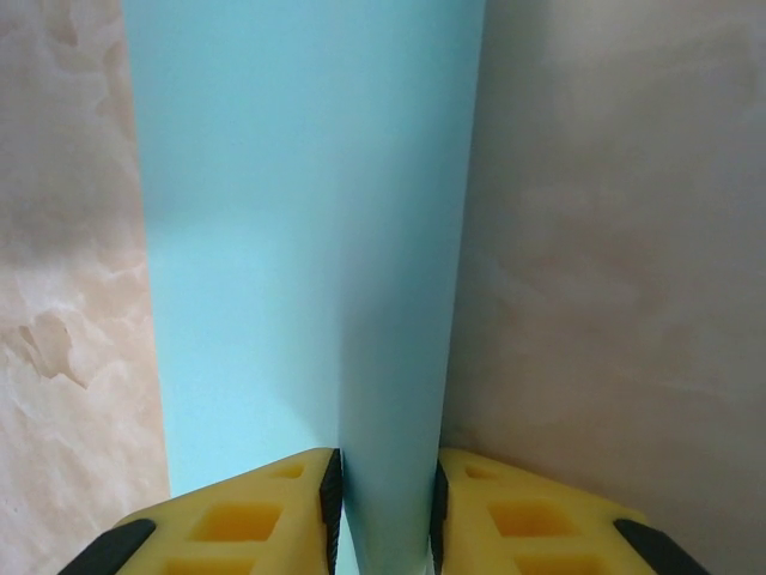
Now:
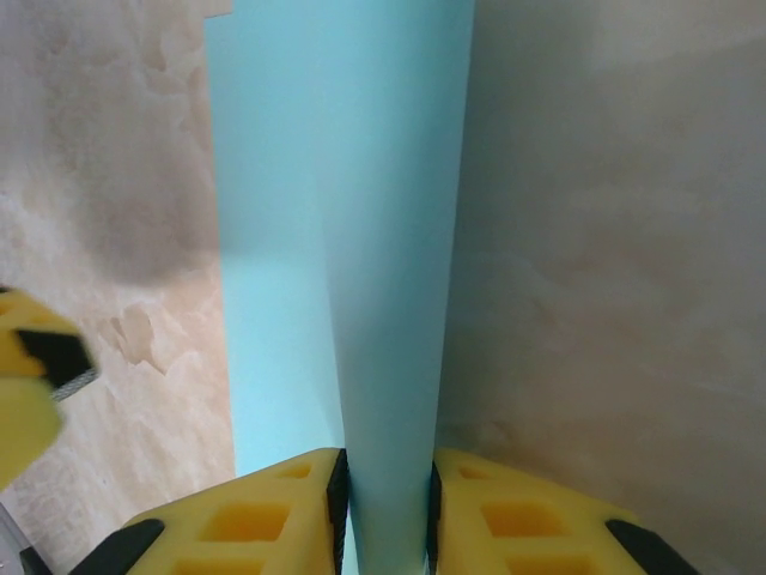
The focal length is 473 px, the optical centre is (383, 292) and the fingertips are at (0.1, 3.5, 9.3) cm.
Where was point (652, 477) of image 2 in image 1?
[622, 479]
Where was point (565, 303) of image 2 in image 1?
[531, 302]
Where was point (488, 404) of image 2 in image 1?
[455, 408]
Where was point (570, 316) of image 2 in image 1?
[536, 316]
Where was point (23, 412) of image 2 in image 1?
out of view
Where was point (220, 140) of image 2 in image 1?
[145, 126]
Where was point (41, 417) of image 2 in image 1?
out of view
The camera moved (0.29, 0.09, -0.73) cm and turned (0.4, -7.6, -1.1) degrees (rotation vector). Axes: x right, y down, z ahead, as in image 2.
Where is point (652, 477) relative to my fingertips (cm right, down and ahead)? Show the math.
Match in image 1: (622, 479)
Lens distortion: small
Without the rotation = (622, 479) rotated by (-0.4, 7.6, 1.1) degrees = (704, 504)
Shift in x = 704 - 652 = 52 px
Pixels from centre = 704 - 383 = 321 px
Depth = (focal length · move right - pixels from centre · move ahead) / shift = (473 · 0.29 - 321 · (-0.73)) / 52 = (137.17 - (-234.33)) / 52 = 371.5 / 52 = 7.1 cm
Right of the camera = (x - centre x) · depth / focal length = (652 - 383) · 7.1 / 473 = 4.0 cm
Down from the camera = (y - centre y) · depth / focal length = (477 - 292) · 7.1 / 473 = 2.8 cm
Offset = (right, down, depth) - fingertips = (4.0, 2.8, 7.1) - (0.1, 3.5, 9.3) = (3.9, -0.7, -2.2) cm
If I closed now, would that point be between the fingertips? maybe
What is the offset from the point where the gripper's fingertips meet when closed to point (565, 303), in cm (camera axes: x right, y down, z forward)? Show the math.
Match in image 1: (531, 302)
Lens distortion: small
Without the rotation = (531, 302) rotated by (-0.4, 7.6, 1.1) degrees = (603, 310)
Shift in x = 603 - 565 = 38 px
Pixels from centre = 603 - 383 = 220 px
Depth = (focal length · move right - pixels from centre · move ahead) / shift = (473 · 0.29 - 220 · (-0.73)) / 38 = (137.17 - (-160.6)) / 38 = 297.77 / 38 = 7.8 cm
Right of the camera = (x - centre x) · depth / focal length = (565 - 383) · 7.8 / 473 = 3.0 cm
Down from the camera = (y - centre y) · depth / focal length = (303 - 292) · 7.8 / 473 = 0.2 cm
Offset = (right, down, depth) - fingertips = (3.0, 0.2, 7.8) - (0.1, 3.5, 9.3) = (2.9, -3.3, -1.5) cm
If I closed now, would that point be between the fingertips? no
